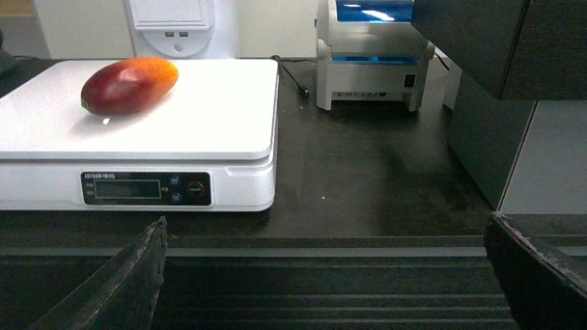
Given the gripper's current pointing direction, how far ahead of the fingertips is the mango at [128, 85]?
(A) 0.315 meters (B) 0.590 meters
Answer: (A) 0.315 meters
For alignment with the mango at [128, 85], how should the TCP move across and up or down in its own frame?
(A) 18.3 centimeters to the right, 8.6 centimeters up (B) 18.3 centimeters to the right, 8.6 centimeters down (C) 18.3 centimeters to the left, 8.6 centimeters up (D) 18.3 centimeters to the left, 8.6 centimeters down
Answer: (D) 18.3 centimeters to the left, 8.6 centimeters down
